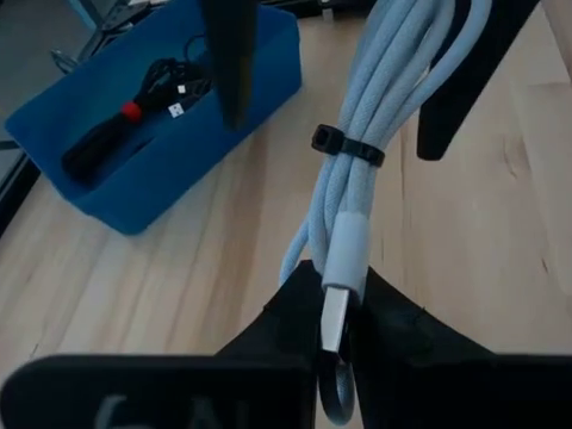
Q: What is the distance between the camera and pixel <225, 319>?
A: Roughly 27.8 centimeters
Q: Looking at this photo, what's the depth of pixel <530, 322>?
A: Roughly 22.3 centimeters
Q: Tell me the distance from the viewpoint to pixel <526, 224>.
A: Roughly 25.7 centimeters
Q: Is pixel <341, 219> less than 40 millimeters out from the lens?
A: No
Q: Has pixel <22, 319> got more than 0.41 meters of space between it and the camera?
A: No
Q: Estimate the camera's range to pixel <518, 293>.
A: Roughly 23.4 centimeters
